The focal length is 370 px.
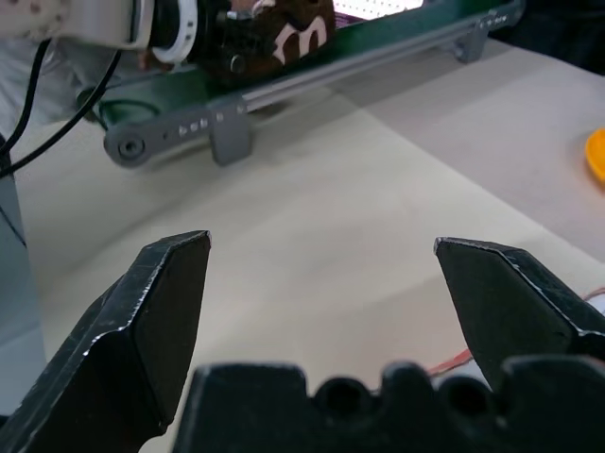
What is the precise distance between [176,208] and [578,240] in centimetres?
34.3

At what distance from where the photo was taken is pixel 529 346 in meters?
0.067

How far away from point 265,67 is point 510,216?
0.267 metres

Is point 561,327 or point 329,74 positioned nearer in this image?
point 561,327

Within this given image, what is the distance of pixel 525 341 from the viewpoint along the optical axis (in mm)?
68

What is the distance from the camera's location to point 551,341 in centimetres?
6.2

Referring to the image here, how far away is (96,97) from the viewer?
1.119 feet

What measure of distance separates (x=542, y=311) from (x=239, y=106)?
13.23 inches

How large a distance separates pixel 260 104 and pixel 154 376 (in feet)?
1.134

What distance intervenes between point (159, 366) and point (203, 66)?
1.110 feet

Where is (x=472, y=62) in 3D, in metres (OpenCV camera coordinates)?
(0.272, -0.255, 0.579)

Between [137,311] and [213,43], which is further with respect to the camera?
[213,43]

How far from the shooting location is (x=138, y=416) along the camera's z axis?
0.064 metres

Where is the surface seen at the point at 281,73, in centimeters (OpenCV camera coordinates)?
(-1.7, -16.0, 39.2)

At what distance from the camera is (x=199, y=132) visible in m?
0.343

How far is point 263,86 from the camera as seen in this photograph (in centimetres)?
37.4

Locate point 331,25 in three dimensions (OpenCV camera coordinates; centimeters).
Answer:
(3.7, -22.1, 40.9)

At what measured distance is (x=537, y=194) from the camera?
34.9cm

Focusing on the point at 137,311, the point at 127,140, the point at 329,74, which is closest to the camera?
the point at 137,311

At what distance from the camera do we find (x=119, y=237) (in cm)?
31.1

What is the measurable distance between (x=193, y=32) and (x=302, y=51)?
0.133 m

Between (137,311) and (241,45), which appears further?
(241,45)

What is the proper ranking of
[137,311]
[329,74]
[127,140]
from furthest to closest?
[329,74] > [127,140] > [137,311]
